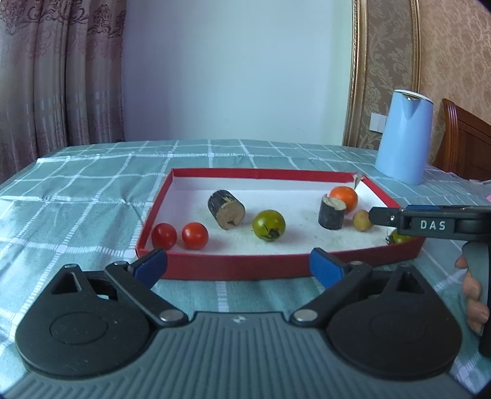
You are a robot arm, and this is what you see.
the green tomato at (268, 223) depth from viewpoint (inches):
9
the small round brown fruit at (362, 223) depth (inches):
10
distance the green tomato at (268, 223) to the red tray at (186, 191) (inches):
6
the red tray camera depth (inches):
13
